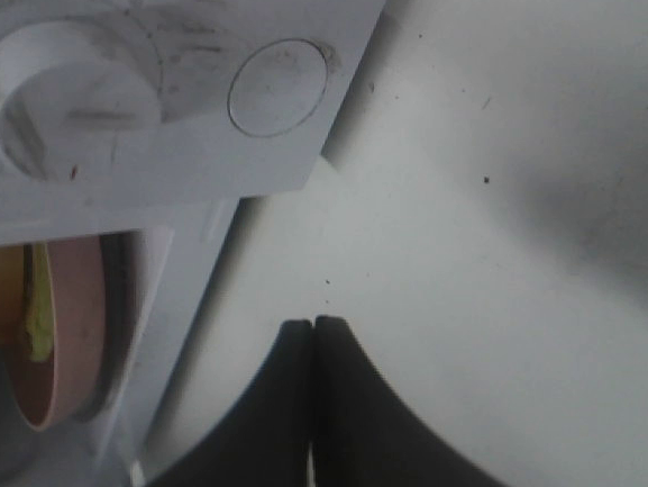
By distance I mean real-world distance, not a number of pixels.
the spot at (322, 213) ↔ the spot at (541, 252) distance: 9.9 cm
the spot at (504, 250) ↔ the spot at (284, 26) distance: 9.3 cm
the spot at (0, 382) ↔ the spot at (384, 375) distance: 30.9 cm
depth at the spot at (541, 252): 16.3 cm
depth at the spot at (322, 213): 23.9 cm
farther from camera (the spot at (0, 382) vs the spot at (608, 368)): the spot at (0, 382)
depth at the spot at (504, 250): 17.2 cm
